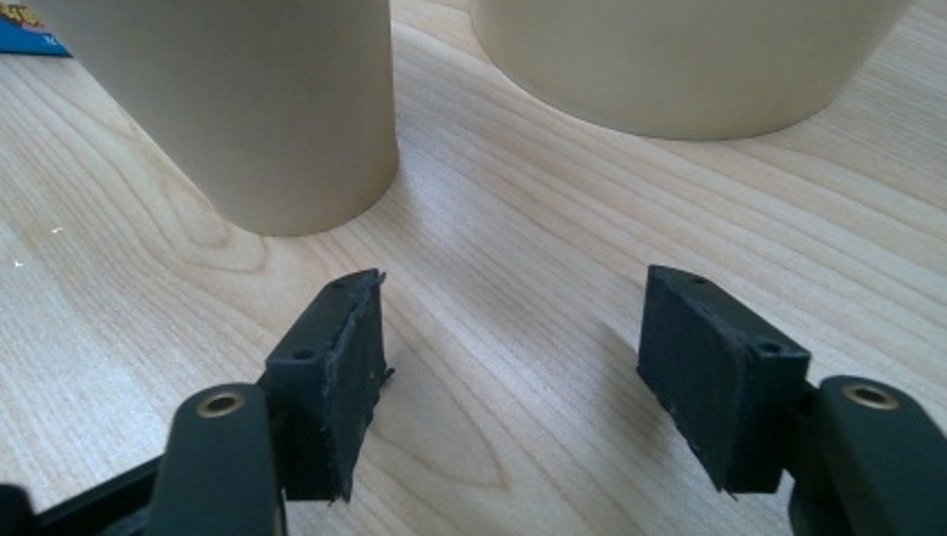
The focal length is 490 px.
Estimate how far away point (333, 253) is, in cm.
12.3
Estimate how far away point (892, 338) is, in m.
0.11
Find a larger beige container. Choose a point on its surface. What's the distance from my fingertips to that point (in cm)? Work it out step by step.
Where the fingertips would meet: pixel (511, 296), depth ≈ 11.2 cm
Larger beige container: pixel (684, 70), depth ≈ 12.5 cm
Forward = object depth − fingertip depth = 12.5 − 11.2 = 1.3 cm
Right of the fingertips ≈ 4.6 cm
Down from the fingertips ≈ -5.7 cm
Total distance = √(forward² + right² + down²) = √(1.3² + 4.6² + (-5.7)²) = 7.4 cm
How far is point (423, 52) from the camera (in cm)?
16.5
